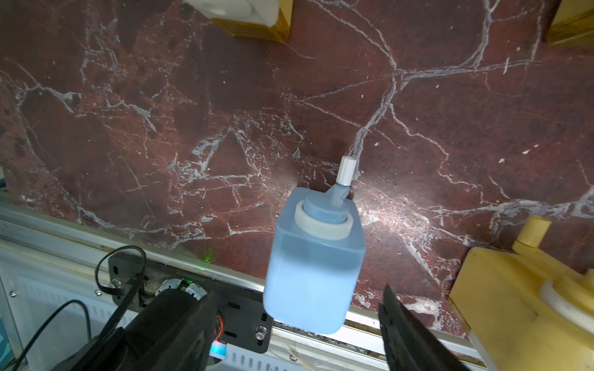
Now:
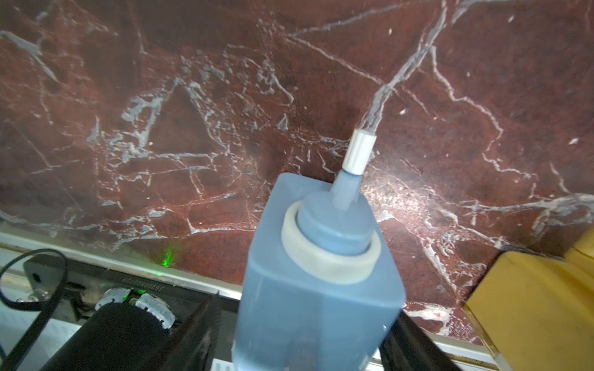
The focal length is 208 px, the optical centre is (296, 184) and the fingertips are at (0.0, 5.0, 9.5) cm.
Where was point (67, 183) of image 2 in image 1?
[149, 198]
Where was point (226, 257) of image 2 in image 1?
[254, 254]
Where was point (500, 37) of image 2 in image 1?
[433, 96]
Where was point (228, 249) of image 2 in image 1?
[256, 247]
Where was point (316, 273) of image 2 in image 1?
[315, 234]
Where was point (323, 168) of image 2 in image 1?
[325, 183]
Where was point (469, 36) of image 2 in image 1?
[412, 96]
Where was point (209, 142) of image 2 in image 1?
[247, 167]
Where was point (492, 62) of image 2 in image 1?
[431, 111]
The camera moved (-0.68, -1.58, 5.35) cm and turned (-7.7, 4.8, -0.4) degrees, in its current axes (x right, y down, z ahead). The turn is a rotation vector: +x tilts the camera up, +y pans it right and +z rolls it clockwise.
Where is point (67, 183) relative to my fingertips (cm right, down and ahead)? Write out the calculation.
In image 1: (149, 198)
Lens distortion: small
With the camera's turn undone = (149, 198) rotated by (7.7, -4.8, 0.4) degrees = (121, 169)
Disparity in x = 121 - 67 = 54 px
Pixels from centre = 121 - 296 = -175 px
Depth = (focal length * move right - pixels from centre * move ahead) / disparity = (208 * (-0.68) - (-175) * 5.35) / 54 = (-141.44 - (-936.25)) / 54 = 794.81 / 54 = 14.7 cm
Right of the camera = (x - centre x) * depth / focal length = (67 - 296) * 14.7 / 208 = -16.2 cm
Down from the camera = (y - centre y) * depth / focal length = (183 - 184) * 14.7 / 208 = -0.1 cm
From the fingertips = (right, down, depth) - fingertips = (-16.2, -0.1, 14.7) - (0.0, 5.0, 9.5) = (-16.2, -5.1, 5.2) cm
Between the fingers? no
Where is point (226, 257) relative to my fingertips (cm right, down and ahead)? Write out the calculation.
In image 1: (254, 254)
Lens distortion: small, but non-square pixels can throw off triangulation
Estimated depth ≈ 16.4 cm
Right of the camera ≈ -5.5 cm
Down from the camera ≈ 5.4 cm
From the fingertips = (right, down, depth) - fingertips = (-5.5, 5.4, 16.4) - (0.0, 5.0, 9.5) = (-5.5, 0.4, 6.9) cm
Between the fingers? no
